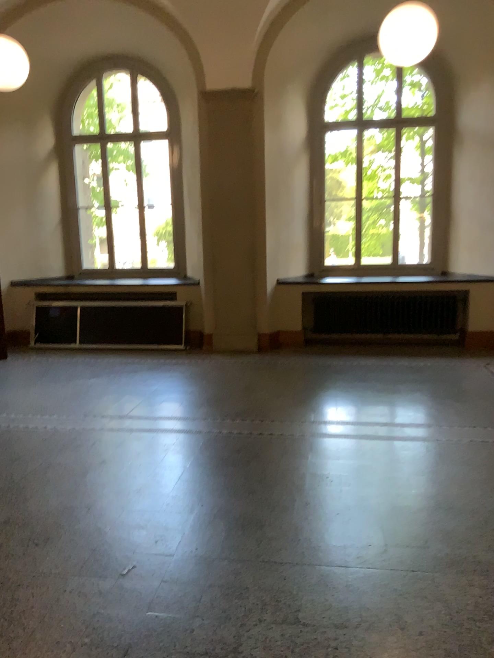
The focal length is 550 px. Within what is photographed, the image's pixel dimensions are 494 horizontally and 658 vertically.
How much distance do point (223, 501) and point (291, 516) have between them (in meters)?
0.41

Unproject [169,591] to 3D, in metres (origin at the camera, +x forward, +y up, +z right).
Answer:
(2.31, -1.14, -0.32)

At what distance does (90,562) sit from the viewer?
8.25 feet

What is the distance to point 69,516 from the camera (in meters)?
2.93

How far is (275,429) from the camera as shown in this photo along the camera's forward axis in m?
4.23

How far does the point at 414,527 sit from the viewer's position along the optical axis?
109 inches

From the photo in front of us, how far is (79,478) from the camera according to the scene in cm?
340

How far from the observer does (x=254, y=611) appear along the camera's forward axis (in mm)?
2178

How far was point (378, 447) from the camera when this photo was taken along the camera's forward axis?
150 inches

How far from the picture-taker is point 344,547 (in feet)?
8.51

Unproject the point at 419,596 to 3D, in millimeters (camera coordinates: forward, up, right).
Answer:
(2236, -1123, 708)

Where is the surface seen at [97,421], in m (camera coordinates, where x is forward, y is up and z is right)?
(4.44, -0.81, -1.20)

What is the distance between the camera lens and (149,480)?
3355 millimetres

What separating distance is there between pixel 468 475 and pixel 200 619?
194 cm

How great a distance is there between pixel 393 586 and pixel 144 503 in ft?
4.64
